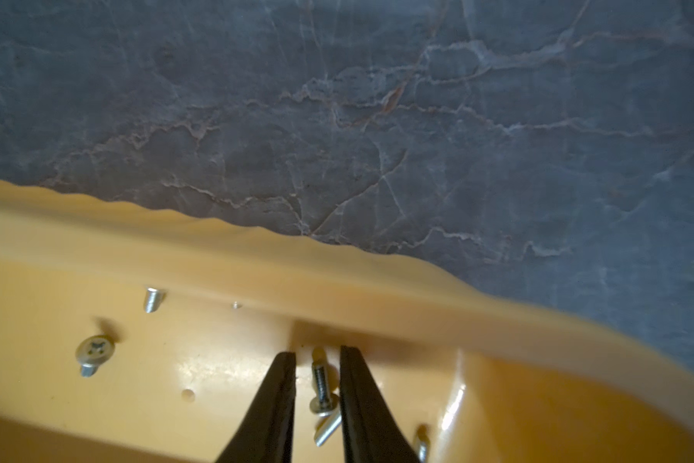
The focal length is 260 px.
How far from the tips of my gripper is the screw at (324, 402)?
1.4 cm.
